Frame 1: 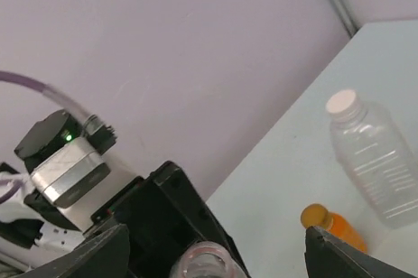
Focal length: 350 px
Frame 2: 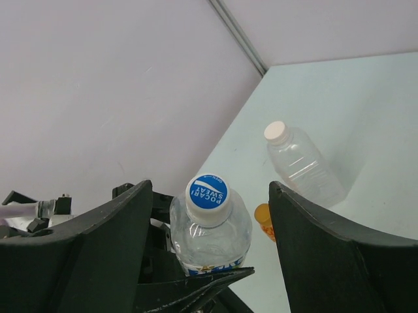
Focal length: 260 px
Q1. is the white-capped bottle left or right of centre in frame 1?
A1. right

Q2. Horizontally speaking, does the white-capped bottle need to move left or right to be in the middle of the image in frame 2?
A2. left

